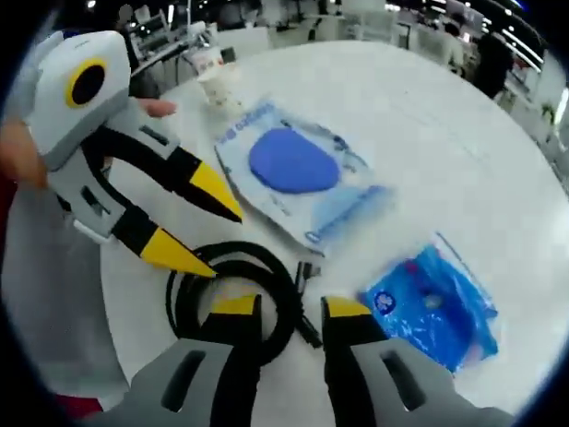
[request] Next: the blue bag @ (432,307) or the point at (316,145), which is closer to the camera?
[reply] The blue bag @ (432,307).
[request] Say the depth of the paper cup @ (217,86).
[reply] 22.6 cm.
